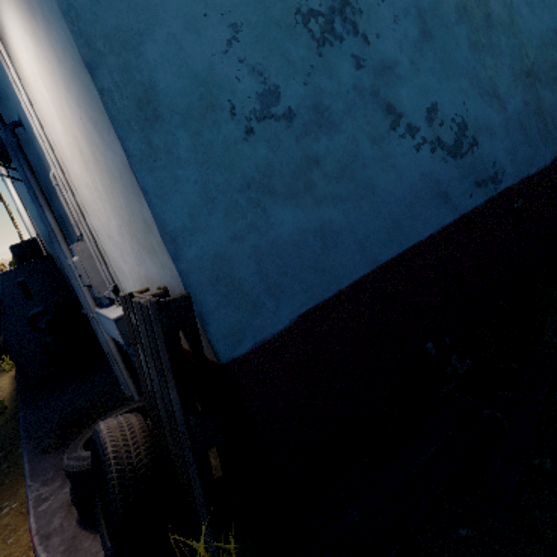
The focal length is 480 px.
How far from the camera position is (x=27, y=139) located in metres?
4.26

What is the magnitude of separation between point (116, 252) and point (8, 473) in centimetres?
279

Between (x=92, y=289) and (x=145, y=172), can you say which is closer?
(x=145, y=172)

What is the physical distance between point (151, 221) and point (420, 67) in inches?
72.9

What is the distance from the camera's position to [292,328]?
240cm

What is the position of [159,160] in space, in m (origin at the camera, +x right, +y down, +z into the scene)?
(-0.49, -0.51, 2.08)

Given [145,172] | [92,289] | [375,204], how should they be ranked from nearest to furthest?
[145,172] → [375,204] → [92,289]

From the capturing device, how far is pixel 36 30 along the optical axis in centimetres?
237

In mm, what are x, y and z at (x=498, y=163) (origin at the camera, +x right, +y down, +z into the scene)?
(1525, -796, 3094)

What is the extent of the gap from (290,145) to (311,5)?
2.58 ft

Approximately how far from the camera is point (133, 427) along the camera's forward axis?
101 inches

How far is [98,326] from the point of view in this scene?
486 cm

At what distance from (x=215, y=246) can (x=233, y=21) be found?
1.07 metres

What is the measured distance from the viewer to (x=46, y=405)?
19.3 feet

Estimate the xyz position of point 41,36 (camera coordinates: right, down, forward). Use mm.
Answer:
(-1122, -1171, 2347)

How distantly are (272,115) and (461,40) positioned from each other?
1583mm

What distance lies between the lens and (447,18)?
9.34ft

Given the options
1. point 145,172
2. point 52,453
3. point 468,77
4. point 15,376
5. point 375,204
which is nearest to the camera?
point 145,172

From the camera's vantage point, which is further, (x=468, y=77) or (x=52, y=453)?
(x=52, y=453)

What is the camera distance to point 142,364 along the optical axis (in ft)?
8.79

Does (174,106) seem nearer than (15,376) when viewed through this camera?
Yes

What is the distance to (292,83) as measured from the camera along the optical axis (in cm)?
235

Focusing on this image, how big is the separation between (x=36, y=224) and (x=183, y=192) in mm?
5779
